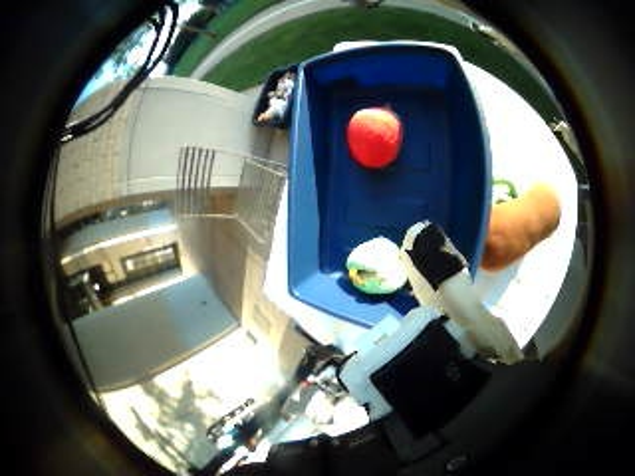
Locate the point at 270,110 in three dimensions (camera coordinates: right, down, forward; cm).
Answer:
(-33.7, -92.2, 88.3)

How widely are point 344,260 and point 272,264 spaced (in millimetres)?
210

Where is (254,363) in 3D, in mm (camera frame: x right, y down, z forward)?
(-1222, 2580, 2252)

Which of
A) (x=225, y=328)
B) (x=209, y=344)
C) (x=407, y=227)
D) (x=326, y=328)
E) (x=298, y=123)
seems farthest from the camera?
(x=225, y=328)

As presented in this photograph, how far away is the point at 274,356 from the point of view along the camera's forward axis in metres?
2.315

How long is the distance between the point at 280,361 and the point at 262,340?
56.3 cm

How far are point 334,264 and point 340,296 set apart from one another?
0.075m

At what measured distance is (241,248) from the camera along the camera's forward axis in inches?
77.78

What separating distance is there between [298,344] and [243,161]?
231.6cm

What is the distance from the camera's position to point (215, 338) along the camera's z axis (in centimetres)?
229.7

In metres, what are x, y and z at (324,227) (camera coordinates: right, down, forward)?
(0.015, -0.014, 0.282)

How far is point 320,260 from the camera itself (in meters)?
0.297

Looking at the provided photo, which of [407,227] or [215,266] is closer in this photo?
[407,227]

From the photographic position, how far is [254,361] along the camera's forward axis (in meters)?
2.286

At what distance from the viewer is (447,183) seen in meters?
0.168

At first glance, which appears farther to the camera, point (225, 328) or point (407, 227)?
point (225, 328)

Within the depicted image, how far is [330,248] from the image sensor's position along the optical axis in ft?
0.957

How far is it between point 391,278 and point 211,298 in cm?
406.0

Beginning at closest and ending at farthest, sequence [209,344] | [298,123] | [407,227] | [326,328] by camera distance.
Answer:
[298,123], [407,227], [326,328], [209,344]

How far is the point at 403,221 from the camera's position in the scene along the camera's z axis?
0.706ft

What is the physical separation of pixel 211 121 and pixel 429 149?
52.60 inches

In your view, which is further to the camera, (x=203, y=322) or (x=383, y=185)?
(x=203, y=322)

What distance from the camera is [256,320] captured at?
7.364 ft
